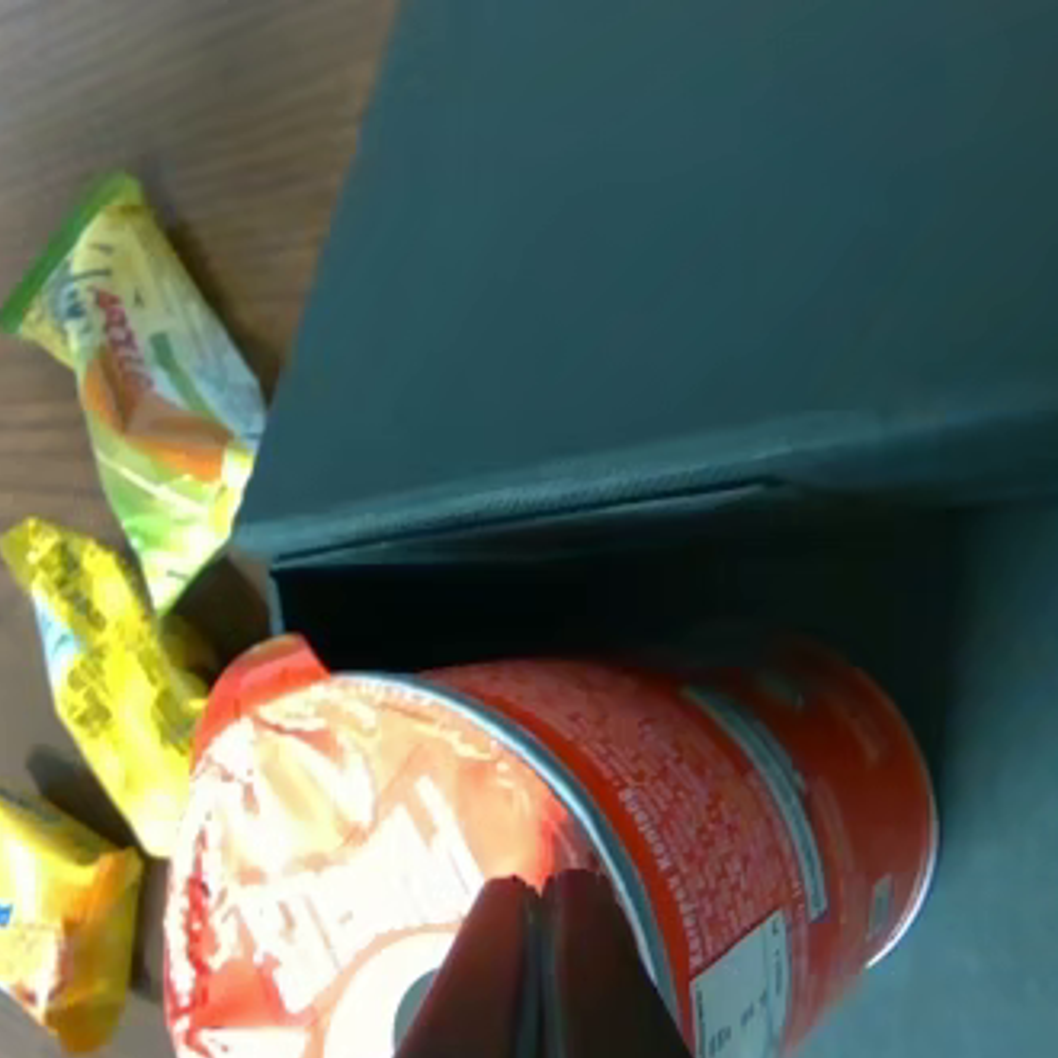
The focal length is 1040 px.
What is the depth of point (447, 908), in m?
0.106
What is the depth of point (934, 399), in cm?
9.7
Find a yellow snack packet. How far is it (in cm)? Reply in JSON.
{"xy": [56, 880], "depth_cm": 28.4}
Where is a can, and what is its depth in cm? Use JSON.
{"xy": [710, 771], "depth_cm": 11.9}
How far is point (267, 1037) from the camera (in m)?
0.118
